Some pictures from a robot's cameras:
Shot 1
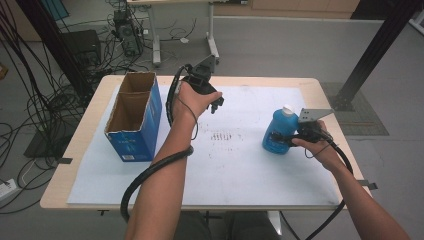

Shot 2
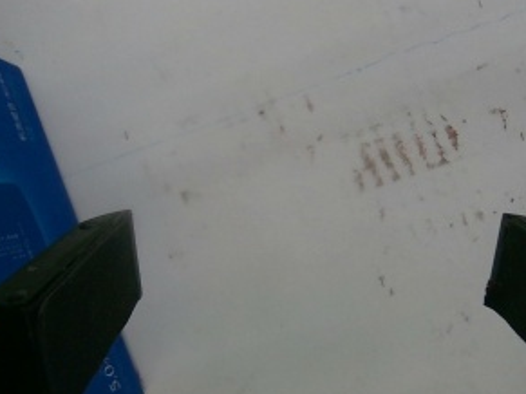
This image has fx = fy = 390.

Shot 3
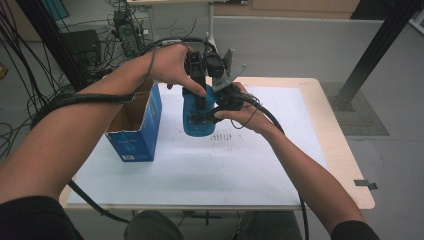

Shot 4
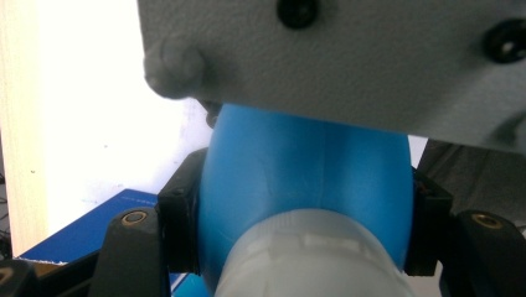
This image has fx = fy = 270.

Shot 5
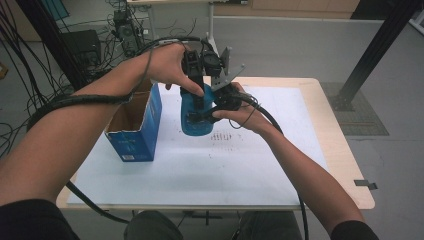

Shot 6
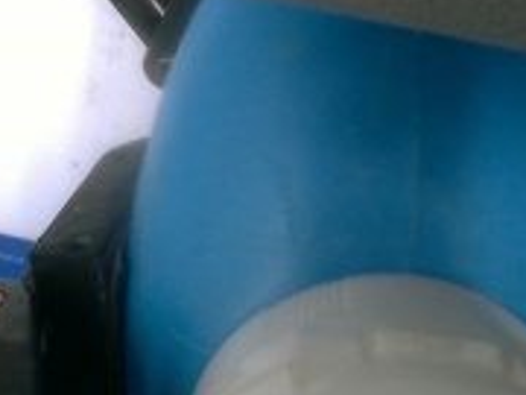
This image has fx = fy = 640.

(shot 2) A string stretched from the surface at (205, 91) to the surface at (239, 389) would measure 20.7 cm.
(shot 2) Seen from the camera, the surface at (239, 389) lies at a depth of 27.2 cm.
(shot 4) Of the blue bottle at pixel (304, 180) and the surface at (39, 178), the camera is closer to the blue bottle at pixel (304, 180).
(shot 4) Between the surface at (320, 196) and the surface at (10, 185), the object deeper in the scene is the surface at (10, 185).
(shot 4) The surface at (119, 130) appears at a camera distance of 36.6 cm.
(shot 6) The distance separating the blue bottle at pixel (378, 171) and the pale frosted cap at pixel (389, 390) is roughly 2.3 cm.
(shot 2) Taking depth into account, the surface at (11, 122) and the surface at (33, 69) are 5.3 cm apart.
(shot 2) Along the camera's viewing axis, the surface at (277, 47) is 26.0 cm out.
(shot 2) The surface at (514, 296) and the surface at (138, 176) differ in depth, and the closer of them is the surface at (514, 296).
